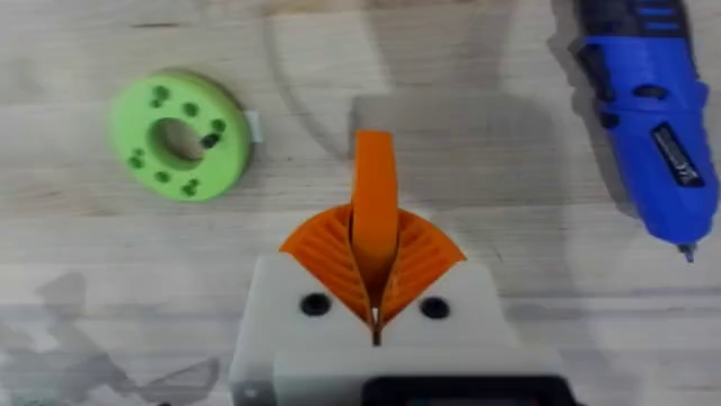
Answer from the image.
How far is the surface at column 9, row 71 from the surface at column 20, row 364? 316 mm
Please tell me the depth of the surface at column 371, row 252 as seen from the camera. 175 mm
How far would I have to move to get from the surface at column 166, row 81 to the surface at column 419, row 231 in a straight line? 184 mm
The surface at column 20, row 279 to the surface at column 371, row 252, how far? 368 mm
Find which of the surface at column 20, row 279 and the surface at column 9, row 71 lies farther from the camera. the surface at column 20, row 279
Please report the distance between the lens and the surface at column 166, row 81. 253 mm
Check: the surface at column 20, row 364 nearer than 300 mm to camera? no
